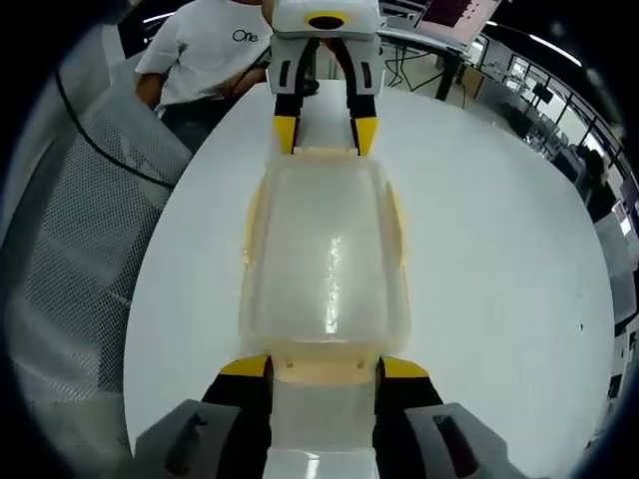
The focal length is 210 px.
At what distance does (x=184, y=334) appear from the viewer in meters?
0.126

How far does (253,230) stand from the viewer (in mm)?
152

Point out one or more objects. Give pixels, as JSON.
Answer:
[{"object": "grey mesh office chair", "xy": [70, 249]}, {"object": "white shirt", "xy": [205, 50]}, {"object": "clear plastic container", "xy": [324, 249]}]

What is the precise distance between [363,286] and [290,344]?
6.5 centimetres

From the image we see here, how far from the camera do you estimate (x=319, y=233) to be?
164 mm

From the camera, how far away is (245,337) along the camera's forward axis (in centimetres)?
12.8

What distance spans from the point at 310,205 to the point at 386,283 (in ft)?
0.296

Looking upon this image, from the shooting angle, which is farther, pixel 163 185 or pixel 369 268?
pixel 163 185

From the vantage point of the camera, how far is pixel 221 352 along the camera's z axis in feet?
0.402

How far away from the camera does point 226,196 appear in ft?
0.592

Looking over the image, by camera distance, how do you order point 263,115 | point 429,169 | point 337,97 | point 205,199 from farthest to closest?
point 337,97 → point 263,115 → point 429,169 → point 205,199

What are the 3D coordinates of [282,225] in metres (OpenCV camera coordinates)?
(-0.031, -0.024, 0.166)

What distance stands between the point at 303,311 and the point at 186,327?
9.1 centimetres

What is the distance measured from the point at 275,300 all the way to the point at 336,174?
0.417 feet

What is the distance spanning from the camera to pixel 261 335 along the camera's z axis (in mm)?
128

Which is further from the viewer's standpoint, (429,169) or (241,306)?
(429,169)

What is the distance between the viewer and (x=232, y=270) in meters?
0.149

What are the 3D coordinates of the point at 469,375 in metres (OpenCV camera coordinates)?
(0.116, 0.094, 0.113)
